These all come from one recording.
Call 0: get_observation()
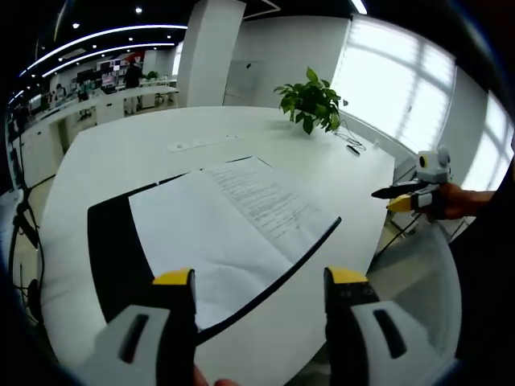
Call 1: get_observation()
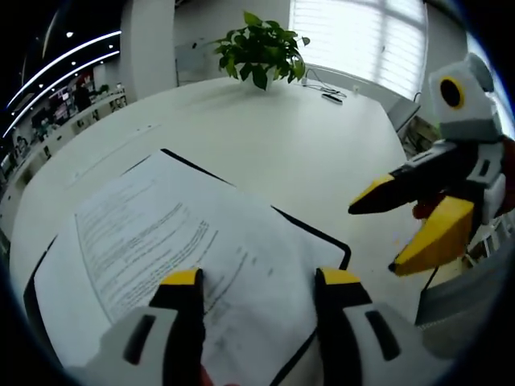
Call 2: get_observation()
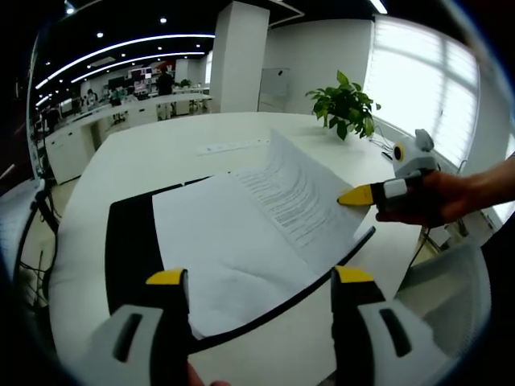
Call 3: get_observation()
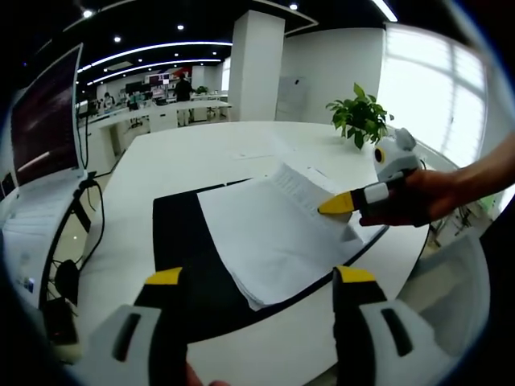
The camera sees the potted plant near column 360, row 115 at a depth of 0.741 m.
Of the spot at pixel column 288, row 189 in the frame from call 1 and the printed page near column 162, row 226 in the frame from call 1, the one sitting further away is the spot at pixel column 288, row 189 in the frame from call 1.
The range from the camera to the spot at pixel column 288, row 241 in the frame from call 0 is 0.282 m.
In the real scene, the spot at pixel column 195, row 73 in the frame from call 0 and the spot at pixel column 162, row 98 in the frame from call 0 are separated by 2.632 m, point to point.
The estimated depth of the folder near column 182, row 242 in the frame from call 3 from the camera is 0.265 m.
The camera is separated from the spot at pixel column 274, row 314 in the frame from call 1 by 0.097 m.
